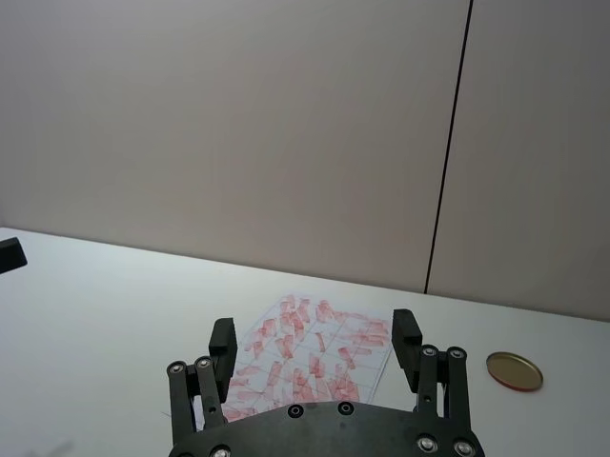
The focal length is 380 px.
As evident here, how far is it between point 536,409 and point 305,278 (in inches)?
15.39

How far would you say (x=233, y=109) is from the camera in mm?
630

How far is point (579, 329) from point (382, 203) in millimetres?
346

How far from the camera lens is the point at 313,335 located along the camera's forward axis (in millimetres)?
539

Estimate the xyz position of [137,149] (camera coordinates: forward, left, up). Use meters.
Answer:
(0.720, 0.318, 0.152)

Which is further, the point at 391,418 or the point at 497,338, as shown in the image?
the point at 497,338

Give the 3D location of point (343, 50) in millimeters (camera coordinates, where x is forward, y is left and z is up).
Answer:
(545, -59, 260)

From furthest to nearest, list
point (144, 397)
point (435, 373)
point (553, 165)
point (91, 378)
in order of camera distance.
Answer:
point (553, 165)
point (91, 378)
point (144, 397)
point (435, 373)

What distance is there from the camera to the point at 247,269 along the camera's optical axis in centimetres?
71.5

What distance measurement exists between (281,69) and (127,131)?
333 millimetres

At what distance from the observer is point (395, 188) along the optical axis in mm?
599

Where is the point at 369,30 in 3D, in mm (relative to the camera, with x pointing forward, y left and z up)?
(526, -94, 280)

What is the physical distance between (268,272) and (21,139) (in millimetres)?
611

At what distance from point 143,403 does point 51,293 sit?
1.082 feet

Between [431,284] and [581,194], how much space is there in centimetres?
25.4

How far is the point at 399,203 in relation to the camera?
23.86 inches

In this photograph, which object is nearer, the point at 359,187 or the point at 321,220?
the point at 359,187

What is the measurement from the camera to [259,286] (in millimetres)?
661

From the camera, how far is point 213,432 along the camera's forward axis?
0.108 meters

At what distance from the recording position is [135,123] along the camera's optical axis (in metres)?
0.697

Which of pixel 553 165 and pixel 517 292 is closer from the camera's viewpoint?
pixel 553 165

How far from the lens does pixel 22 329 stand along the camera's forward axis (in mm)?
552

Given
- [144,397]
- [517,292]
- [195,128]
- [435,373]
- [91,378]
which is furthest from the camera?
[195,128]
